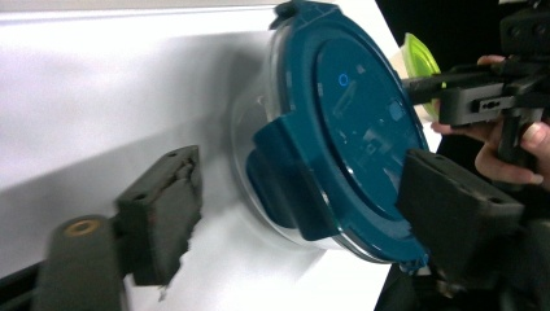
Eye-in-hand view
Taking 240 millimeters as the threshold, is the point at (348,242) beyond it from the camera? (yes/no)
no
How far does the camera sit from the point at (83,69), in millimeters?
126 millimeters
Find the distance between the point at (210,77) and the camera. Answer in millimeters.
176 millimeters
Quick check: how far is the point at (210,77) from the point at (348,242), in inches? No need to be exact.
5 inches
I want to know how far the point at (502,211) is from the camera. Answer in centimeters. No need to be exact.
6 centimeters
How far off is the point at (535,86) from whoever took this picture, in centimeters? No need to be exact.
19 centimeters
